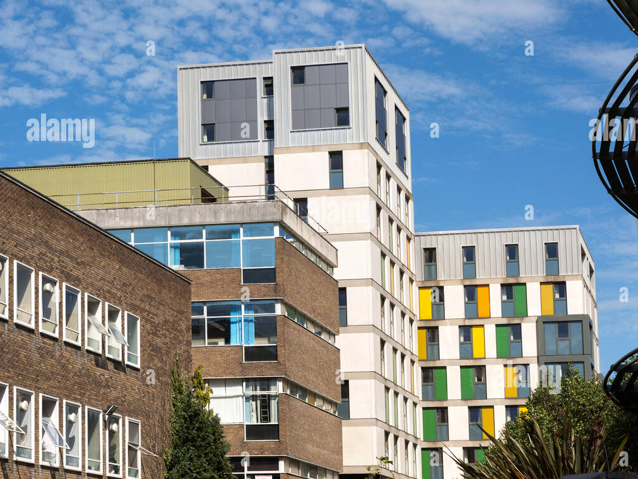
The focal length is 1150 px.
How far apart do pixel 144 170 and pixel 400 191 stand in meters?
23.0

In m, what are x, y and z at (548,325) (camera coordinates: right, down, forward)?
(15.41, 5.79, 76.89)

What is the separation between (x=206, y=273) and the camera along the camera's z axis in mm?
45307

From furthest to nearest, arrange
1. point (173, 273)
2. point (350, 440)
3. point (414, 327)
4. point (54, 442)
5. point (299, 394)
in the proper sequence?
point (414, 327), point (350, 440), point (299, 394), point (173, 273), point (54, 442)

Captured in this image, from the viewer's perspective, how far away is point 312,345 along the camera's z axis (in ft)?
161

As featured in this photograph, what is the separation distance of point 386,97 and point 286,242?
940 inches

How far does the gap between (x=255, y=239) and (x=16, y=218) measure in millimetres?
17525

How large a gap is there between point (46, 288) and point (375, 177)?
117 feet

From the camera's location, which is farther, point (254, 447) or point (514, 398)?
point (514, 398)

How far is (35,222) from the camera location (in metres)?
30.0

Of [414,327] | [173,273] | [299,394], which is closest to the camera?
[173,273]

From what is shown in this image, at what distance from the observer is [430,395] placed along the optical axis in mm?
77404

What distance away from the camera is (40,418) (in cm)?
2939

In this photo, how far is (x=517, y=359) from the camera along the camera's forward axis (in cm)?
7674

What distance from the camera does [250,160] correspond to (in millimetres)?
66600

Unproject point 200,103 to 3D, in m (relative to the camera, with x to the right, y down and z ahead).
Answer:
(-6.95, -7.98, 67.79)

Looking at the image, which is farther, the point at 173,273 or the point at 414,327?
the point at 414,327

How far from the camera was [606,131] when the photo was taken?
20598 mm

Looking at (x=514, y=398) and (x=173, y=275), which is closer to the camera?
(x=173, y=275)

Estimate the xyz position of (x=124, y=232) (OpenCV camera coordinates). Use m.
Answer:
(-7.85, -0.27, 46.38)

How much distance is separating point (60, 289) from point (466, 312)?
164 feet

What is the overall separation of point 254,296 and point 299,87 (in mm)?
21801

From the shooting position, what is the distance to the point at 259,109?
66912mm
